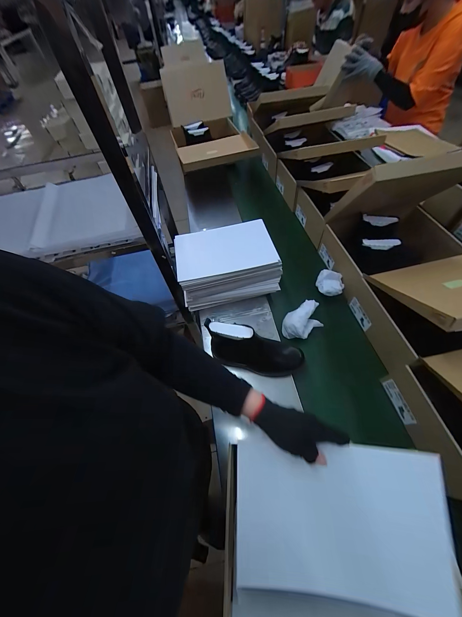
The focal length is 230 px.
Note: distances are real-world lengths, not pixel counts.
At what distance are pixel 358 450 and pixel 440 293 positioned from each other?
0.44 meters

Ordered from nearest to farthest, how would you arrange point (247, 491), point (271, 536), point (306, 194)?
point (271, 536) → point (247, 491) → point (306, 194)

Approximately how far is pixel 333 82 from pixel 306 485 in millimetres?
1777

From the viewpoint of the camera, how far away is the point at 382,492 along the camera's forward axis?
0.38m

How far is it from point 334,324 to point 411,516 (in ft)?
1.49

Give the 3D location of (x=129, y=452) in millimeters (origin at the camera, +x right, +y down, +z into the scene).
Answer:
(-199, 282, 441)

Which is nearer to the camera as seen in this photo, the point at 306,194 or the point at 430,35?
the point at 306,194

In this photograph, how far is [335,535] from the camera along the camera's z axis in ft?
1.18

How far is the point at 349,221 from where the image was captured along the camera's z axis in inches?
31.18

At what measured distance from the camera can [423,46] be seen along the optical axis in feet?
3.60

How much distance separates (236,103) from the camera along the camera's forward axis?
1.89m

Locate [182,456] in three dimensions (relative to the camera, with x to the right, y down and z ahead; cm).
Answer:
(-9.6, 29.3, 44.8)

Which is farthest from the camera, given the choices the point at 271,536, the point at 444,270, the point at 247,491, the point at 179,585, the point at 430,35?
the point at 430,35

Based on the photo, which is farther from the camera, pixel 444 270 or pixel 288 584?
pixel 444 270

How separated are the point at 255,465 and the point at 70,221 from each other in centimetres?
105.2

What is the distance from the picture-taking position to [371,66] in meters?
1.10

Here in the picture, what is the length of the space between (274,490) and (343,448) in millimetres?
152

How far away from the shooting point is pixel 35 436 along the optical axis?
41.2 centimetres

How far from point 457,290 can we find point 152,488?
0.81 m

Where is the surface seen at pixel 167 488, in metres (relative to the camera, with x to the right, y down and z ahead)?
(-0.117, 0.330, 0.413)

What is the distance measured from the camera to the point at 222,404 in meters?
0.37

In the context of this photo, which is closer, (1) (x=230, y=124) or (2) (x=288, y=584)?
(2) (x=288, y=584)

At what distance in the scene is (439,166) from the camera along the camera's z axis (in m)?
0.55
